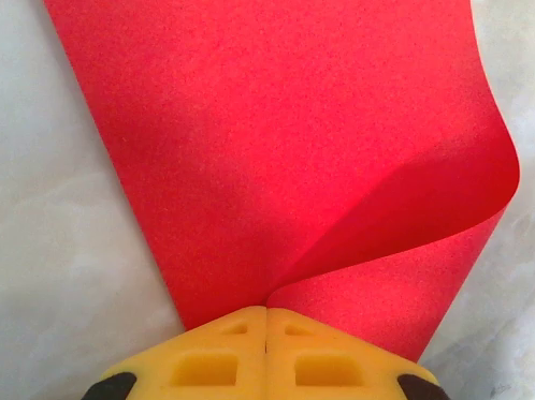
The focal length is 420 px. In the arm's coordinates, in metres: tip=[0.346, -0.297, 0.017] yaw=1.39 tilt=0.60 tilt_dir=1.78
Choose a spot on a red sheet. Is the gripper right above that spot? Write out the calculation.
Red sheet: at (276, 67)
Going straight down, the gripper lands at: (263, 325)
Error right in the picture ≈ 0.002 m
Error up in the picture ≈ 0.057 m
Picture right, in the arm's axes = (cos(yaw), sin(yaw)) = (cos(1.39), sin(1.39)) = (0.180, 0.984)
Picture up, in the arm's axes = (-sin(yaw), cos(yaw)) = (-0.984, 0.180)
Move = error right × picture right + error up × picture up = 0.002 × (0.180, 0.984) + 0.057 × (-0.984, 0.180) = (-0.056, 0.012) m
Target = tip + move = (0.346, -0.297) + (-0.056, 0.012) = (0.290, -0.285) m
Length of the move = √((-0.056)² + 0.012²) = 0.057 m
Lined up (within 0.02 m)? 0.057 ≥ 0.02, so no
